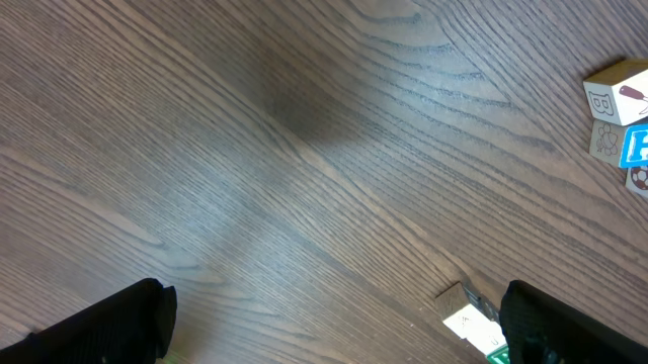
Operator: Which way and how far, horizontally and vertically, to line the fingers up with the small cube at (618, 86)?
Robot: right by 18.6 centimeters; up by 3.6 centimeters
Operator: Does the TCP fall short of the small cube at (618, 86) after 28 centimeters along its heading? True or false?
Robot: false
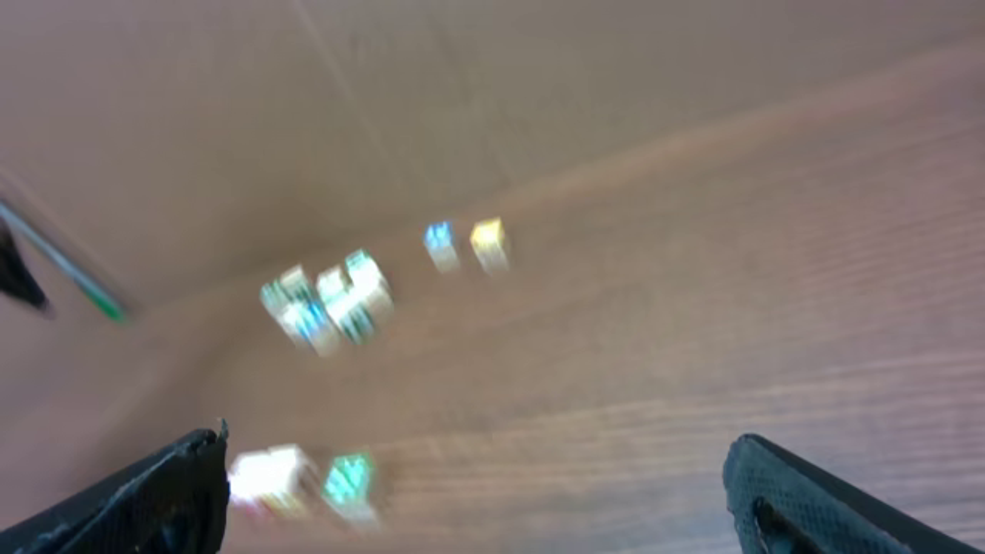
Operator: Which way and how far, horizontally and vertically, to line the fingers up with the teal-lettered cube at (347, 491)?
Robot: left by 10.1 centimeters; down by 21.3 centimeters
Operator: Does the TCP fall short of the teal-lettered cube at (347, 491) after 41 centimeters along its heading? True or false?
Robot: false
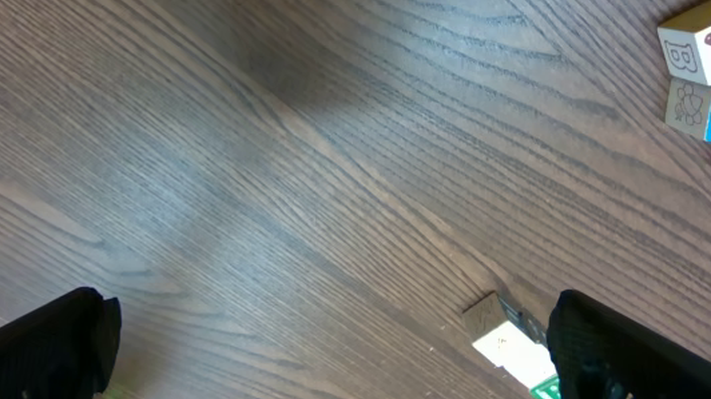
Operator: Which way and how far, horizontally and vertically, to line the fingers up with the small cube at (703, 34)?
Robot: right by 18.6 centimeters; up by 3.6 centimeters
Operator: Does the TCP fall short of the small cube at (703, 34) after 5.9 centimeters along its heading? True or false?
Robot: true
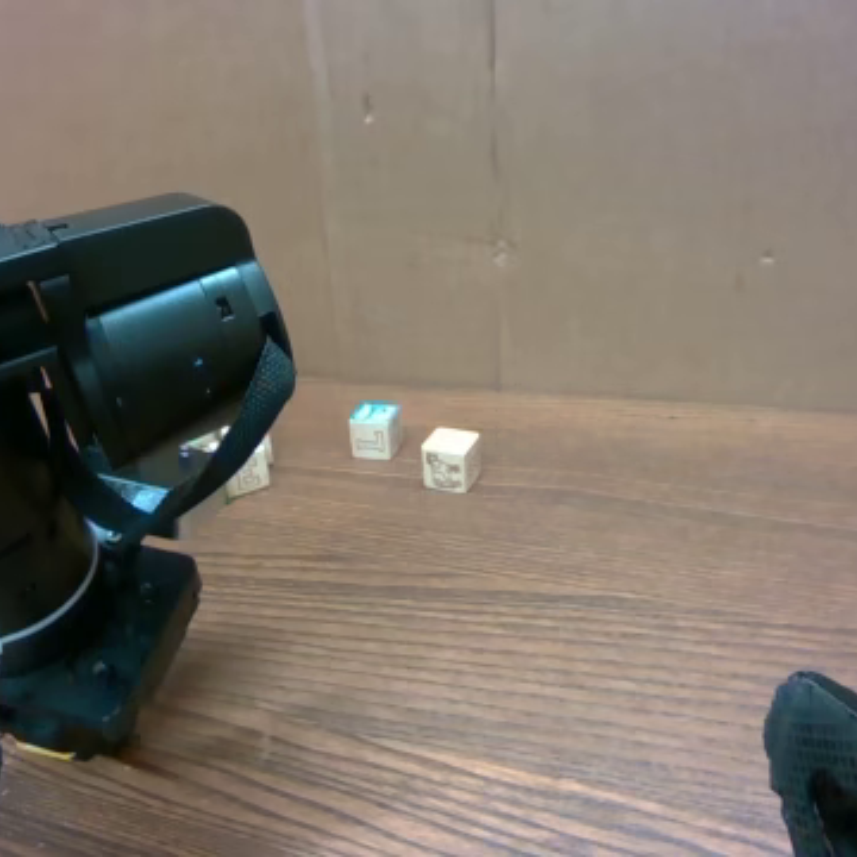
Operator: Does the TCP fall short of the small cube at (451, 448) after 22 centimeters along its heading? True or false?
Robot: true
